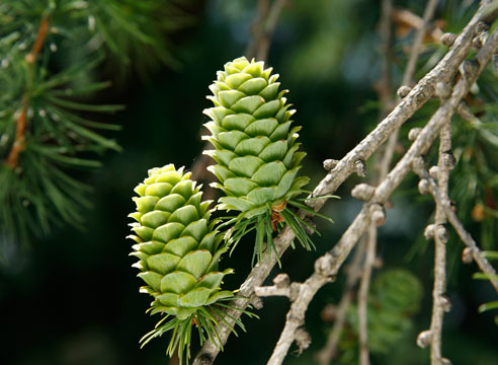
the green larch cone @ (256, 152) camera range (centimetres) = 16.4
point (249, 75) depth estimate (centimetres) = 16.6
distance from camera to point (200, 220) (centimetres) = 16.6
point (424, 86) observed depth (centimetres) = 16.8
point (165, 265) camera depth (centimetres) = 16.4
d(the green larch cone @ (256, 152), point (249, 75)) (centimetres) = 1.6
